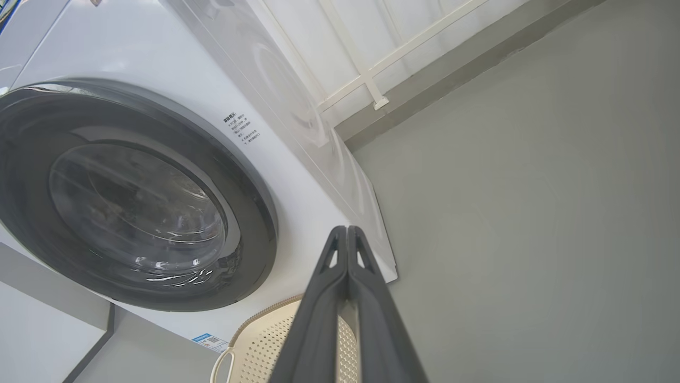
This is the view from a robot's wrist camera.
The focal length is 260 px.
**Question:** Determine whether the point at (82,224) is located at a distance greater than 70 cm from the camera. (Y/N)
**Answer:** N

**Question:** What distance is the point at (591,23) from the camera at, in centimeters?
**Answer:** 86 cm

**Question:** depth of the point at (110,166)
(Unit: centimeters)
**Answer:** 41 cm

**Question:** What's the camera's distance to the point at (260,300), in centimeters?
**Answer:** 62 cm

